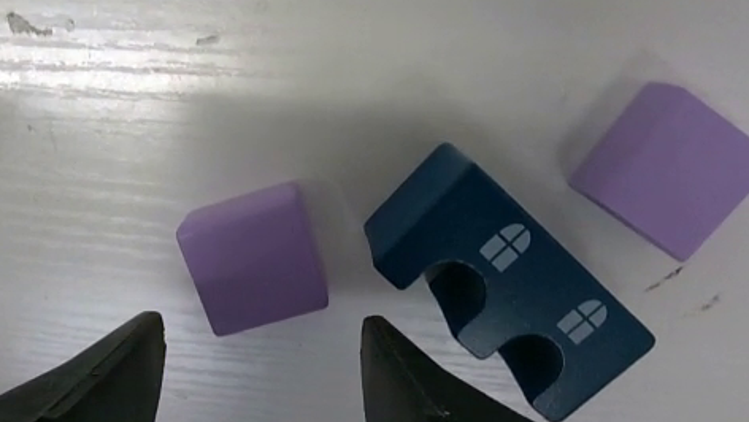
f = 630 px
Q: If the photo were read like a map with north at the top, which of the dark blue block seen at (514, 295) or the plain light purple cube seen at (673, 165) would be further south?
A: the dark blue block
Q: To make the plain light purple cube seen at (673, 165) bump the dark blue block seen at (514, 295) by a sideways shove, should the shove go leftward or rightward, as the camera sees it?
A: leftward
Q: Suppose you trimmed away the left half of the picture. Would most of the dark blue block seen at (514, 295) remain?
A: yes
